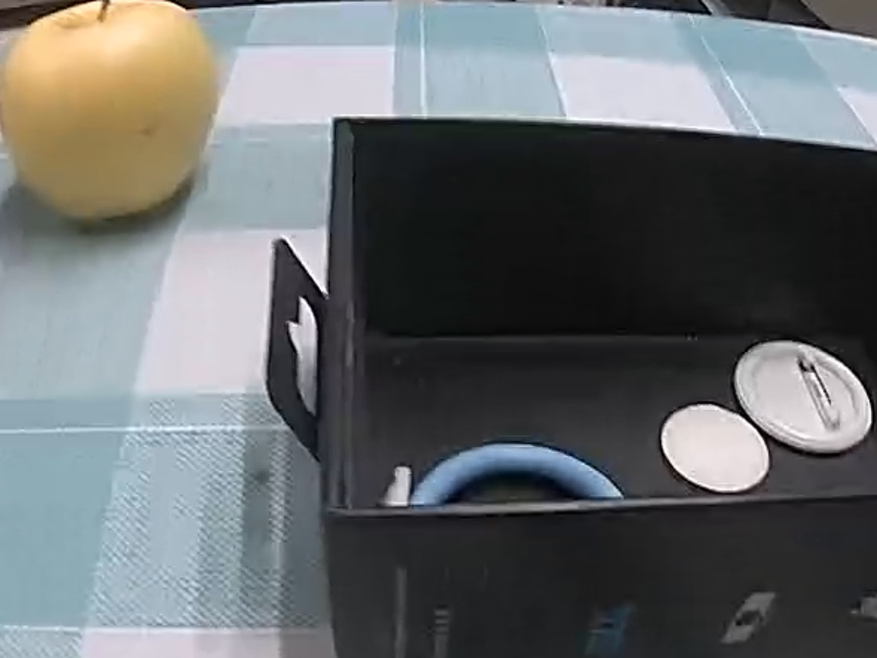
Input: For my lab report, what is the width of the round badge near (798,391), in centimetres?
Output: About 4.2 cm
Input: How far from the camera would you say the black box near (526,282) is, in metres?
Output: About 0.244 m
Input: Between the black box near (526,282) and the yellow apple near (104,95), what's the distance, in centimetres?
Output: About 13.7 cm
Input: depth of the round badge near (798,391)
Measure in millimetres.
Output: About 255 mm
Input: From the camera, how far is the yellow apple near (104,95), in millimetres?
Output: About 231 mm
